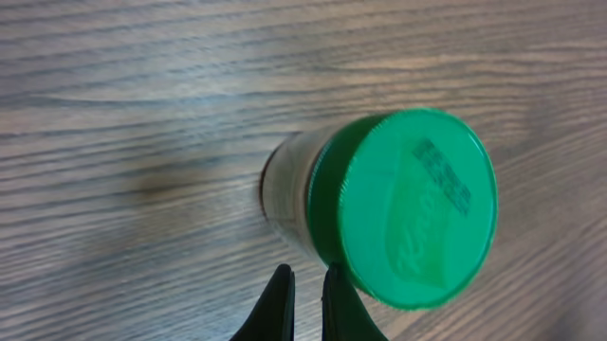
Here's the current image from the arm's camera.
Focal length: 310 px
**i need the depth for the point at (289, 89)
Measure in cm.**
about 16.8 cm

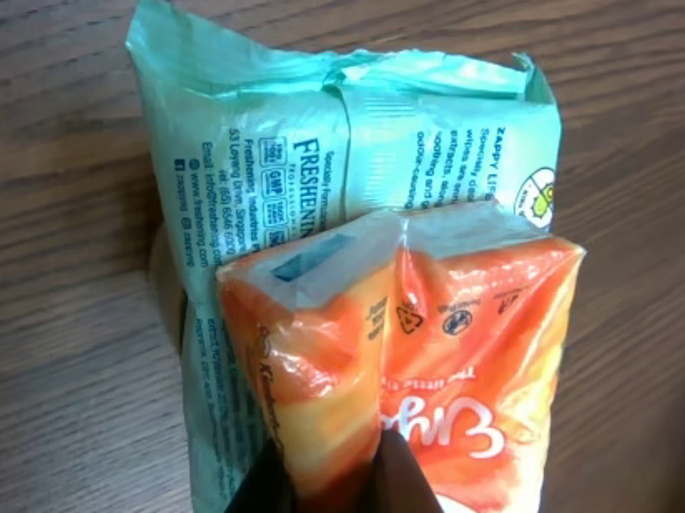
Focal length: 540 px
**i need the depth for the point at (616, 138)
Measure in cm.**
about 26.7 cm

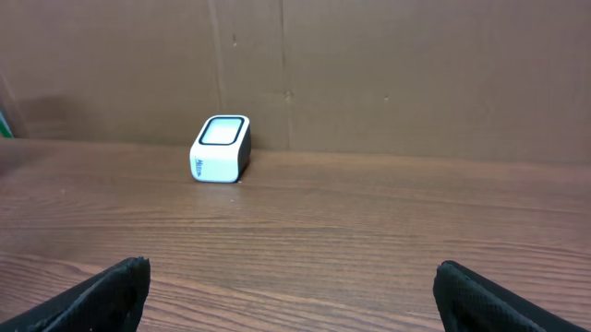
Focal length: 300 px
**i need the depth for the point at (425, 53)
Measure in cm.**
about 51.5 cm

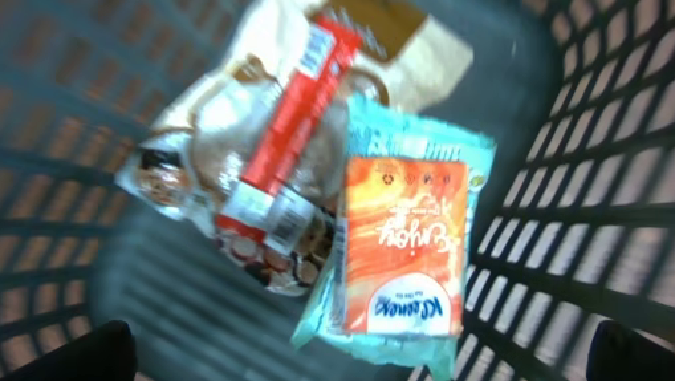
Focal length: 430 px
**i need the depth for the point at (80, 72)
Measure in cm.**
about 23.9 cm

